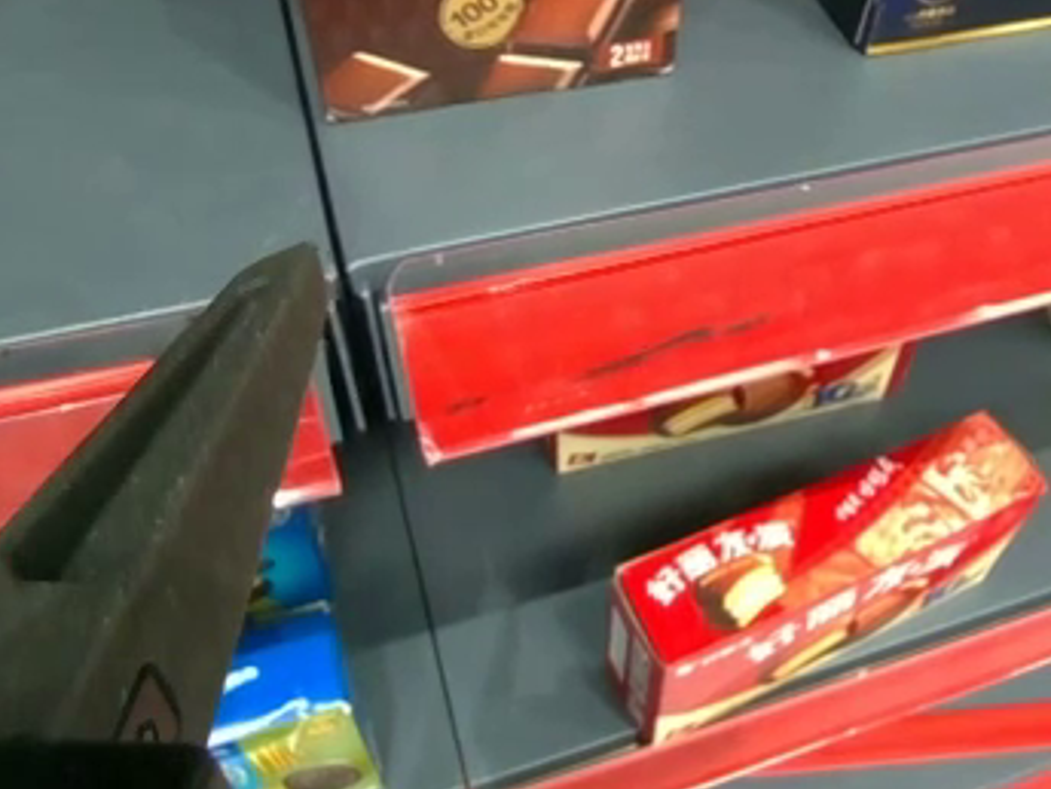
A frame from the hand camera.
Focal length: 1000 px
Work out how long the red snack box seen at (747, 600) is. Report lengths in centimeters. Leave out the unit.
Answer:
23.8
